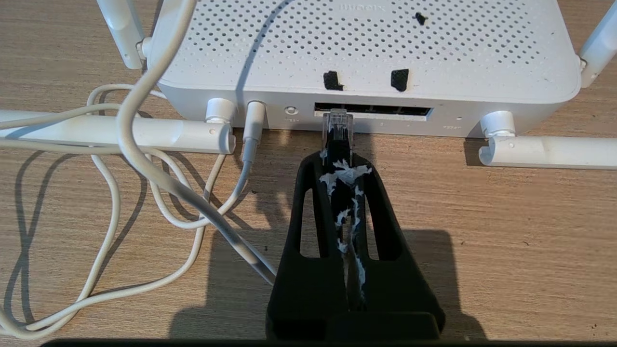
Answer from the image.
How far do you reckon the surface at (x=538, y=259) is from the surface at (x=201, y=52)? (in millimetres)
178 mm

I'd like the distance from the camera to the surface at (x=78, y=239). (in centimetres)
14.6 cm

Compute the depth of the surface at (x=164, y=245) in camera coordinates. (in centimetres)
14.4 cm

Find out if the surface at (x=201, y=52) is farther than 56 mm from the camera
Yes

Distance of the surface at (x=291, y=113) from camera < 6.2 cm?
No

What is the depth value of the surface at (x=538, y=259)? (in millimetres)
141 mm

